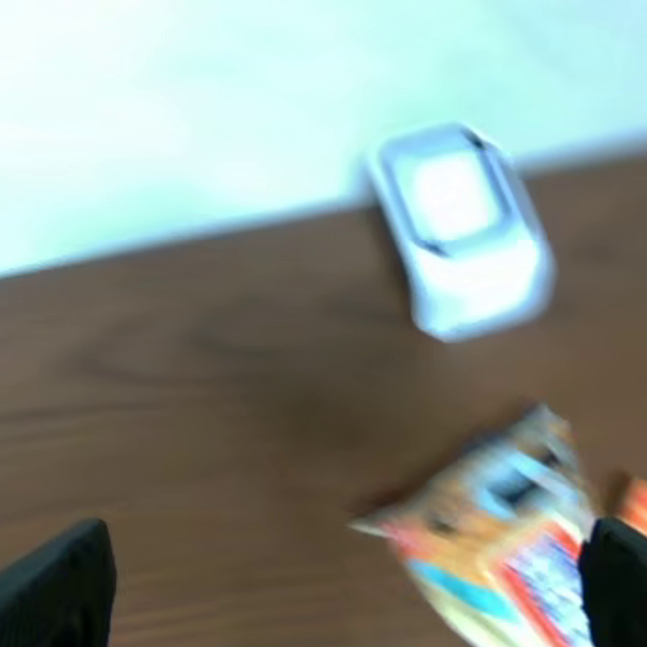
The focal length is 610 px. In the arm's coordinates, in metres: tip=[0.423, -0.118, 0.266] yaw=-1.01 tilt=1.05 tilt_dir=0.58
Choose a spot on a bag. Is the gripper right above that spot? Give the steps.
Bag: pixel (507, 565)
Where the gripper would land: below the picture
Offset right in the picture ≈ 0.079 m
Offset up in the picture ≈ 0.050 m
Picture right, in the arm's axes = (cos(yaw), sin(yaw)) = (cos(-1.01), sin(-1.01)) = (0.532, -0.847)
Picture up, in the arm's axes = (-sin(yaw), cos(yaw)) = (0.847, 0.532)
Move = offset right × picture right + offset up × picture up = 0.079 × (0.532, -0.847) + 0.050 × (0.847, 0.532) = (0.084, -0.040) m
Target = tip + move = (0.423, -0.118) + (0.084, -0.040) = (0.507, -0.158) m
Distance to move = √(0.084² + (-0.040)²) = 0.093 m
Lined up (within 0.02 m)? 0.093 ≥ 0.02, so no
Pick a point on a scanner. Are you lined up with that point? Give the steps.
Scanner: pixel (460, 225)
Where the gripper would land: below the picture
Offset right in the picture ≈ 0.075 m
Offset up in the picture ≈ 0.266 m
Picture right, in the arm's axes = (cos(yaw), sin(yaw)) = (cos(-1.01), sin(-1.01)) = (0.532, -0.847)
Picture up, in the arm's axes = (-sin(yaw), cos(yaw)) = (0.847, 0.532)
Move = offset right × picture right + offset up × picture up = 0.075 × (0.532, -0.847) + 0.266 × (0.847, 0.532) = (0.265, 0.078) m
Target = tip + move = (0.423, -0.118) + (0.265, 0.078) = (0.688, -0.040) m
Distance to move = √(0.265² + 0.078²) = 0.276 m
Lined up (within 0.02 m)? 0.276 ≥ 0.02, so no
